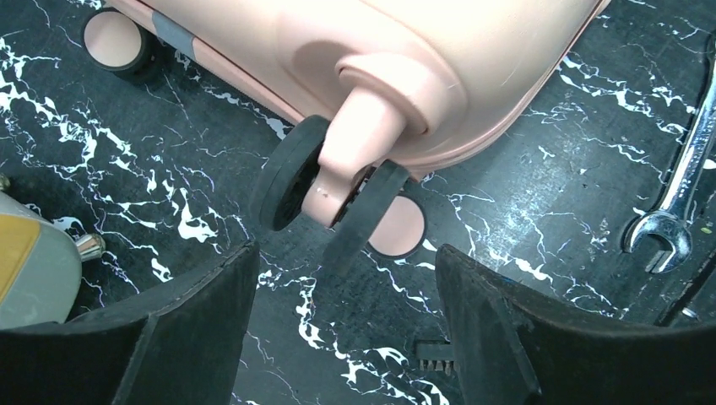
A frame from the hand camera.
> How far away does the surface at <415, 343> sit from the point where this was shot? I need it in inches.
Depth: 12.6in.
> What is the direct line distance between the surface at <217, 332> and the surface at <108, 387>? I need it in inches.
approx 1.8in
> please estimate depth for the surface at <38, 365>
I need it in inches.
Looks like 1.9in.
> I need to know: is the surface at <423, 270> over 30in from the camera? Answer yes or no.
no
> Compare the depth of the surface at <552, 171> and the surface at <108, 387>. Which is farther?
The surface at <552, 171> is further away.
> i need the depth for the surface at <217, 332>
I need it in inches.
Approximately 4.1in.
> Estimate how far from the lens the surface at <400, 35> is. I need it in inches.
Its depth is about 4.9in.
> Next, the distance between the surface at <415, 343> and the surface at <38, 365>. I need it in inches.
Straight line: 12.1in.
